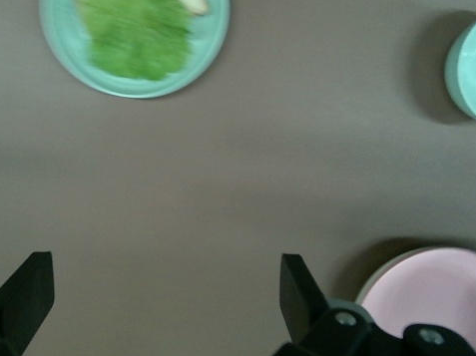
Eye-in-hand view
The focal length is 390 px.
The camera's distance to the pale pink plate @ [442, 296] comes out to 452 millimeters.
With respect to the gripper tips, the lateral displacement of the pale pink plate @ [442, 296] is 307 millimeters to the right.
